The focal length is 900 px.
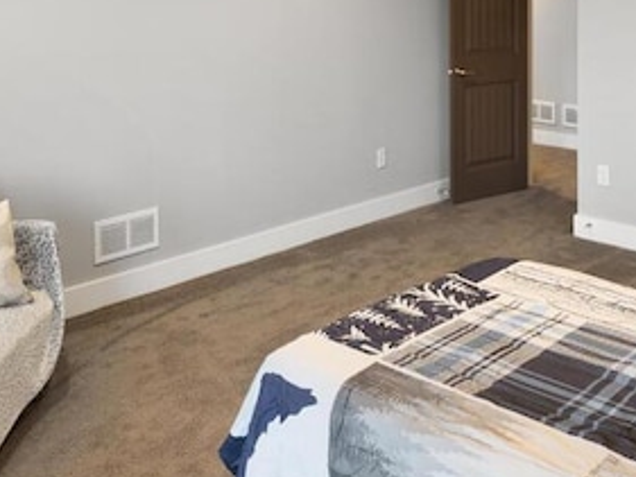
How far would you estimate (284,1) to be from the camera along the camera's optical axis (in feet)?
16.9

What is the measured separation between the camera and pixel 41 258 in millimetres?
3478

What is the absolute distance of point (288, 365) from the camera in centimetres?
213

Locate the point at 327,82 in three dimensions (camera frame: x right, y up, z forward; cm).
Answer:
(6, 95, 548)

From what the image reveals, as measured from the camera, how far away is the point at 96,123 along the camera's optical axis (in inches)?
172

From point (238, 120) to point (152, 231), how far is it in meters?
0.81

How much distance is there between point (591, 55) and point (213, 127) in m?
2.25

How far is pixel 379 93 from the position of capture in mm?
5851

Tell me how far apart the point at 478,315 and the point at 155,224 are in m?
2.62

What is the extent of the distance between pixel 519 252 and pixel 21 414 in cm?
298

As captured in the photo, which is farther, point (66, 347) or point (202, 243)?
point (202, 243)

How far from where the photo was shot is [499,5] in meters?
6.36

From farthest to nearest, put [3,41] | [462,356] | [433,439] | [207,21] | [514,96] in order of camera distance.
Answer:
[514,96] → [207,21] → [3,41] → [462,356] → [433,439]

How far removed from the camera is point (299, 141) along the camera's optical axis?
5.38 meters

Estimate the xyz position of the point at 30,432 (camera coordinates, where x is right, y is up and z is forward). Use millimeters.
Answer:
(-1015, -689, 3271)

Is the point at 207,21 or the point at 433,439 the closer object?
the point at 433,439

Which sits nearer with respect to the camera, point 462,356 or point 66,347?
point 462,356

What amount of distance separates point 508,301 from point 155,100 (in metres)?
2.64

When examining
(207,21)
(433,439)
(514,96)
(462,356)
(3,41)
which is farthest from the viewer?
(514,96)

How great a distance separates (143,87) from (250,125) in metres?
0.74

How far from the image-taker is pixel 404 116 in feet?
19.9

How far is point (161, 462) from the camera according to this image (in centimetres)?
303

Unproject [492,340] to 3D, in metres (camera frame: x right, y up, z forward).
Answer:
(0.44, -0.25, 2.25)
